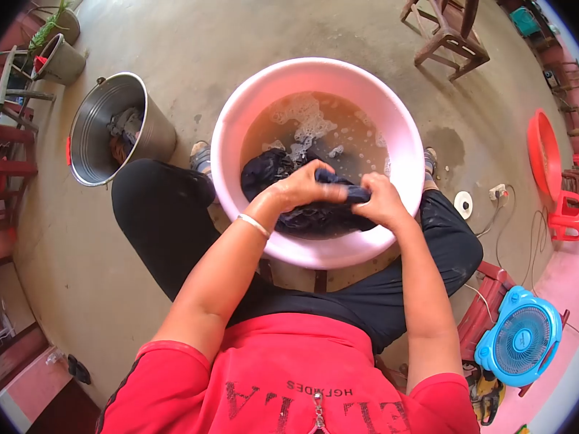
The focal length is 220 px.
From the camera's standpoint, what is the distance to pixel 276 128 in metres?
0.642

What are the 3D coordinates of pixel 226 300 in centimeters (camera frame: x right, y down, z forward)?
(-9.0, 11.9, 29.4)

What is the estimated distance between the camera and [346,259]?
56.3 centimetres

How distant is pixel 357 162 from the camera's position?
2.181 feet

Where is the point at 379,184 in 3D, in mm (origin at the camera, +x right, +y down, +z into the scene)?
(166, -61, 383)

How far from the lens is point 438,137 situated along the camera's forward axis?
75.6cm

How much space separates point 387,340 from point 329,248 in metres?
0.291

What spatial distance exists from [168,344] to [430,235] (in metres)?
0.535

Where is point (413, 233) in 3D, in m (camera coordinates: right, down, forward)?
(0.213, 0.027, 0.340)

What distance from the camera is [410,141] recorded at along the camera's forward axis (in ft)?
1.813

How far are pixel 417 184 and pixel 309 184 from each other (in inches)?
15.40

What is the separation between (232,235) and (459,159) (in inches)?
39.97

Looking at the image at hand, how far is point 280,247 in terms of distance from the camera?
0.568m

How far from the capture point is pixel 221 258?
296mm

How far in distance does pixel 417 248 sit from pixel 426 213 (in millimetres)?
287

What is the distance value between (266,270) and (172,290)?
15.65 inches

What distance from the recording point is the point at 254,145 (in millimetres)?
638

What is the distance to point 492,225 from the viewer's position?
81.2 cm
